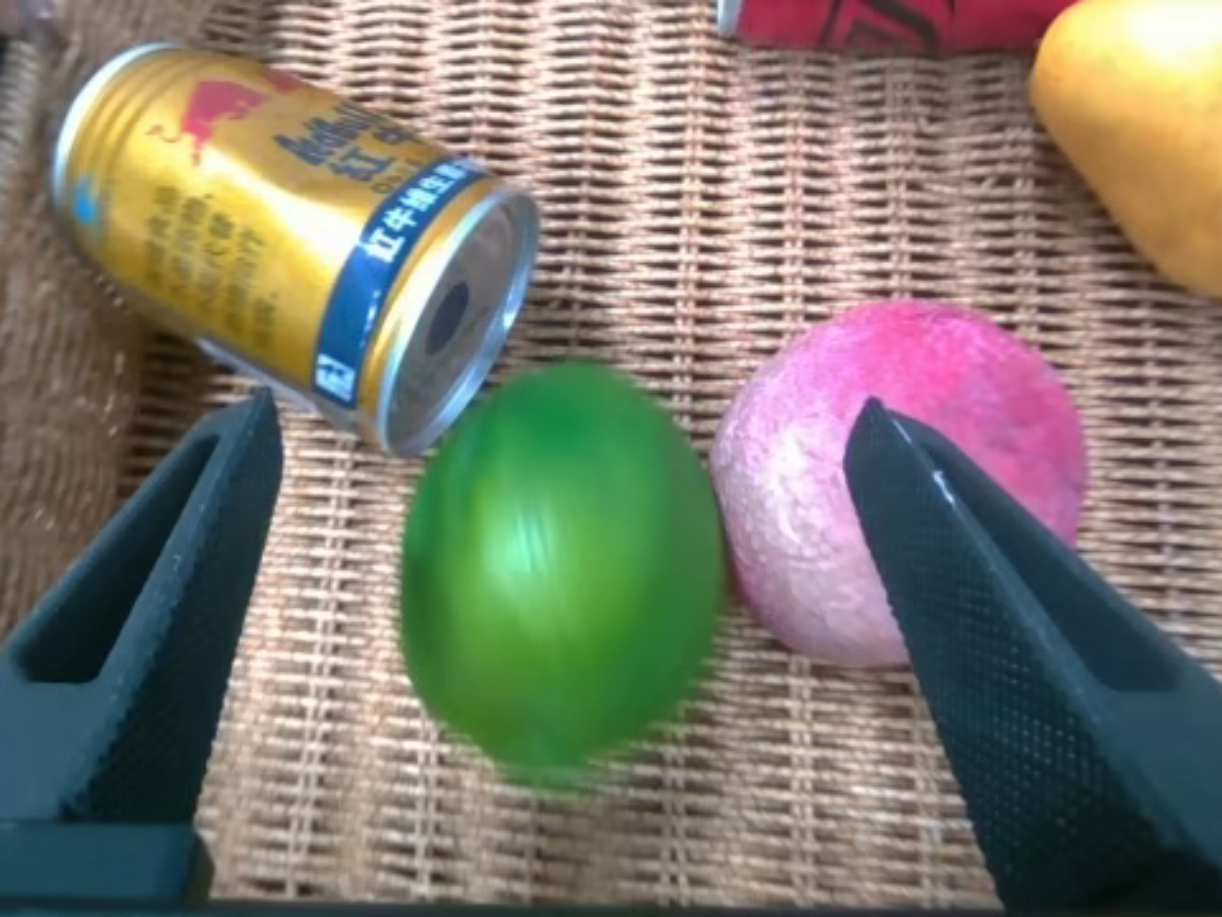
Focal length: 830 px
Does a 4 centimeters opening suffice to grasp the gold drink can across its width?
no
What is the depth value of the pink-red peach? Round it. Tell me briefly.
The camera is 14 centimeters from the pink-red peach.
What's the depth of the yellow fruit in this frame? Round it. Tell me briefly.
Depth: 17 centimeters.
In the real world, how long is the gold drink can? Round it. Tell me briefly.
11 centimeters end to end.
